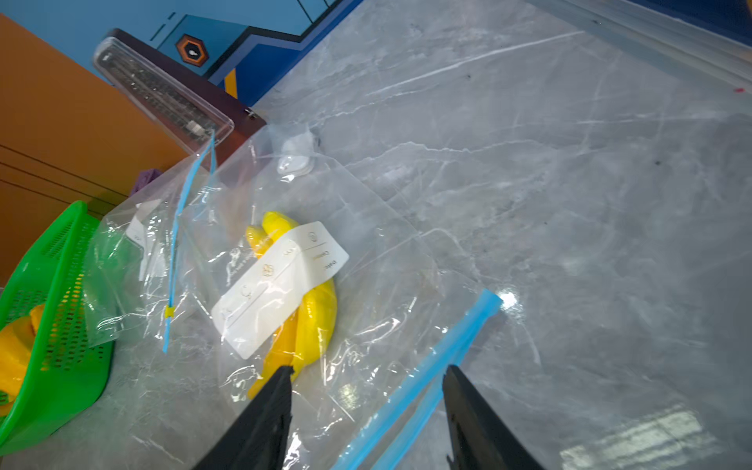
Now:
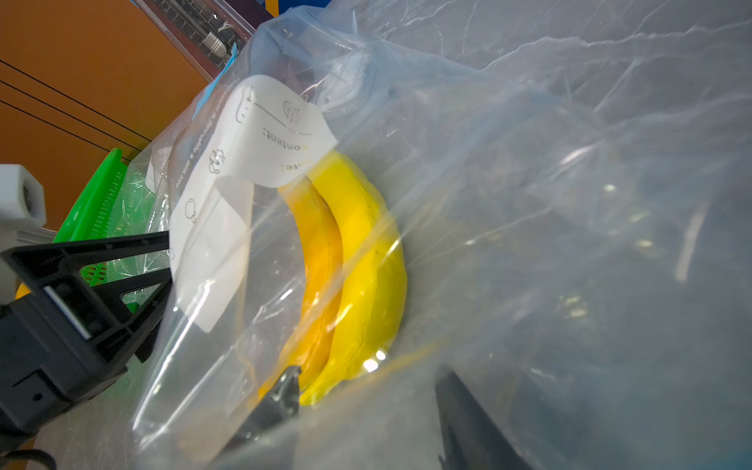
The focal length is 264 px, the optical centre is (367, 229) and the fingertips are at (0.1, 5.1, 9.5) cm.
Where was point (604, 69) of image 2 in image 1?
[433, 164]
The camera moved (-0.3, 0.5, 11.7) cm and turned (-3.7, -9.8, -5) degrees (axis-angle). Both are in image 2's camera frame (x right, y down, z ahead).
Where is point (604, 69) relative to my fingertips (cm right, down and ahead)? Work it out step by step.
In image 1: (433, 164)
Lens distortion: small
With the camera's turn undone = (433, 164) rotated by (3.7, 9.8, 5) degrees = (492, 149)
Shift in x = 492 - 604 = -112 px
Pixels from centre = 492 - 367 = 125 px
Depth = (focal length * move right - pixels from centre * move ahead) / shift = (264 * (-0.3) - 125 * 11.7) / (-112) = (-79.2 - 1462.5) / (-112) = -1541.7 / (-112) = 13.8 cm
Right of the camera ~ 12.4 cm
Down from the camera ~ -7.9 cm
From the fingertips = (right, down, depth) - fingertips = (12.4, -7.9, 13.8) - (0.1, 5.1, 9.5) = (12.3, -13.0, 4.3) cm
Would closing now pinch that exact spot? no
